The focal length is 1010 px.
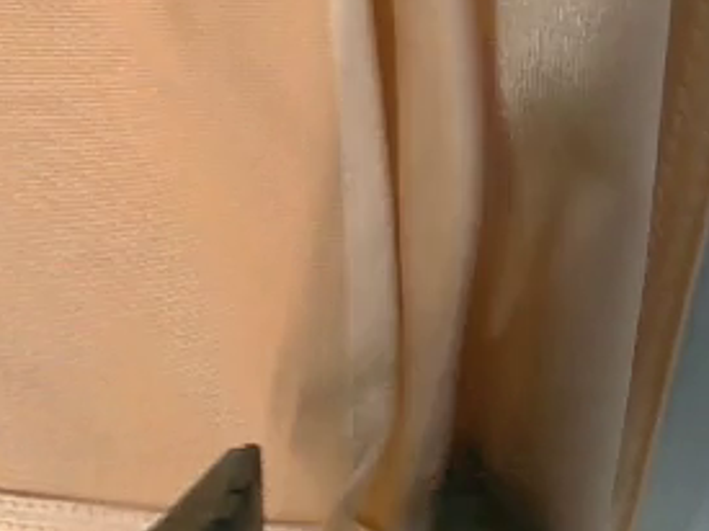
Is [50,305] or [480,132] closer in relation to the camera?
[480,132]

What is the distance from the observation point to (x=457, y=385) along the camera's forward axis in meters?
0.132

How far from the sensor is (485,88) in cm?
12.1

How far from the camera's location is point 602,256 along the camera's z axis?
0.391 ft

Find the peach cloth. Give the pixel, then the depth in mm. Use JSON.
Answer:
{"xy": [112, 114], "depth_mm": 165}

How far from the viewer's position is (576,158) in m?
0.117

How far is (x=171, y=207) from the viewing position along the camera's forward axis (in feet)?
0.537

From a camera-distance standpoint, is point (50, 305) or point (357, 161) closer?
point (357, 161)

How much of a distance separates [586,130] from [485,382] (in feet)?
0.113

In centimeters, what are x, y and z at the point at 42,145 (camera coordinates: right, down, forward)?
(-5.4, -2.1, 17.4)

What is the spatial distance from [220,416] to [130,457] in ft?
0.085

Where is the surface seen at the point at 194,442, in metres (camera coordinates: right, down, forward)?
(-0.028, 0.031, 0.175)

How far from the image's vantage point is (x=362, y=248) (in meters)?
0.140

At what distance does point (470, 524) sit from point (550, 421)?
2.4 cm

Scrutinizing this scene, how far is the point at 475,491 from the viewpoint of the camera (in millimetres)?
120

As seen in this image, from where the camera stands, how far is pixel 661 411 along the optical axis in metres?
0.132

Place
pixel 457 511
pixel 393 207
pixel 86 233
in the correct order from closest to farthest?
1. pixel 457 511
2. pixel 393 207
3. pixel 86 233
